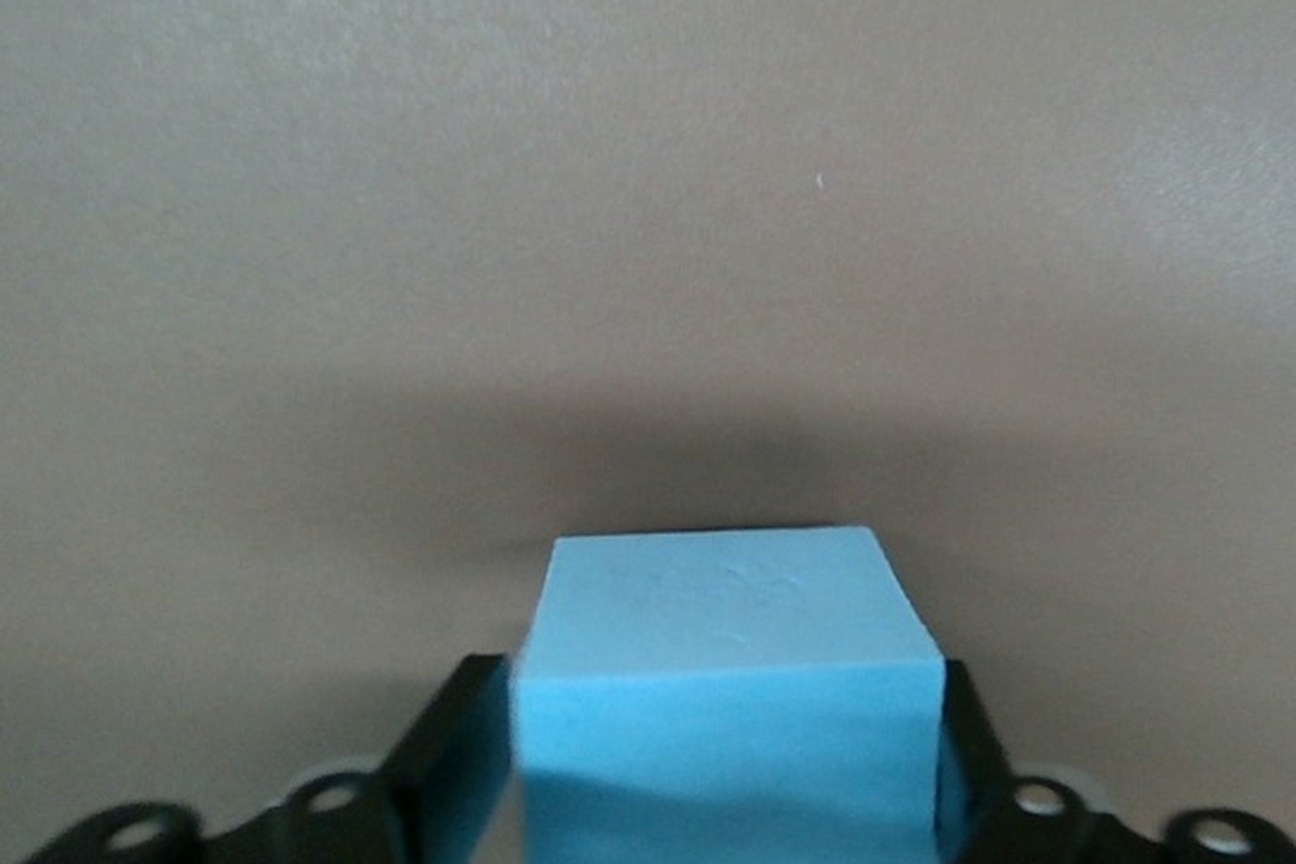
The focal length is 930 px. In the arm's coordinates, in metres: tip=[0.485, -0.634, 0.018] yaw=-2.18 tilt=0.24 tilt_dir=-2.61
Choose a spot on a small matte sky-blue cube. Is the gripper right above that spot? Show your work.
Small matte sky-blue cube: at (727, 704)
Where the gripper would land: (715, 696)
Error right in the image: about -0.002 m
Error up in the image: about 0.019 m
Image right, in the arm's axes = (cos(yaw), sin(yaw)) = (cos(-2.18), sin(-2.18)) = (-0.572, -0.820)
Image up, in the arm's axes = (-sin(yaw), cos(yaw)) = (0.820, -0.572)
Move = error right * image right + error up * image up = -0.002 * (-0.572, -0.820) + 0.019 * (0.820, -0.572) = (0.017, -0.009) m
Target = tip + move = (0.485, -0.634) + (0.017, -0.009) = (0.502, -0.643) m
Distance to move = sqrt(0.017^2 + (-0.009)^2) = 0.019 m
Lined up (within 0.02 m)? 0.019 < 0.02, so yes
